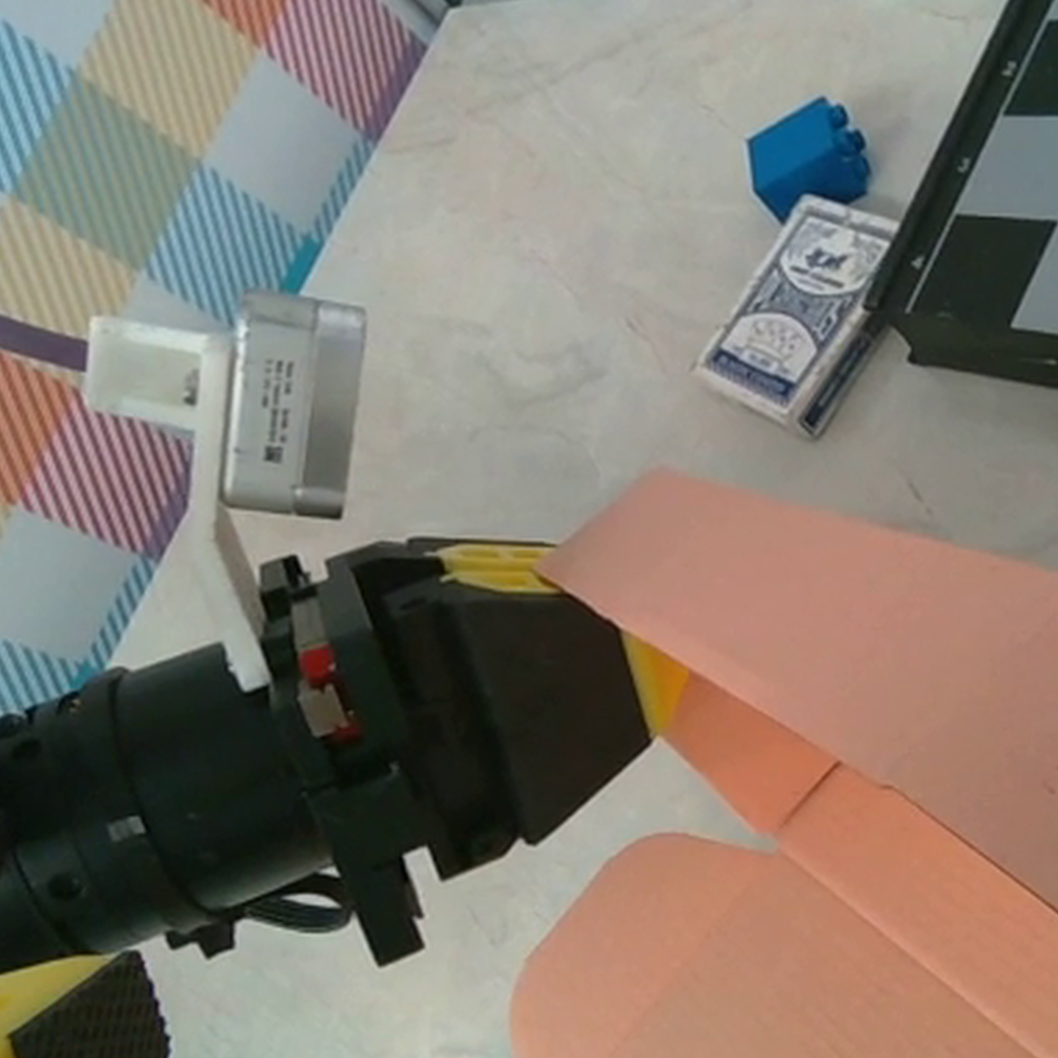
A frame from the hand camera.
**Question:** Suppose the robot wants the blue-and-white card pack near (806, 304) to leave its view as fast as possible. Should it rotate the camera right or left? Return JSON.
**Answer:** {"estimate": "left"}

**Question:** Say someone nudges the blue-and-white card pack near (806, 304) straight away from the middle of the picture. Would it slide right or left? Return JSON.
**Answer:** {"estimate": "right"}

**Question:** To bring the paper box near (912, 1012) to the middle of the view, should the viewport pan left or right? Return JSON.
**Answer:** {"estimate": "right"}

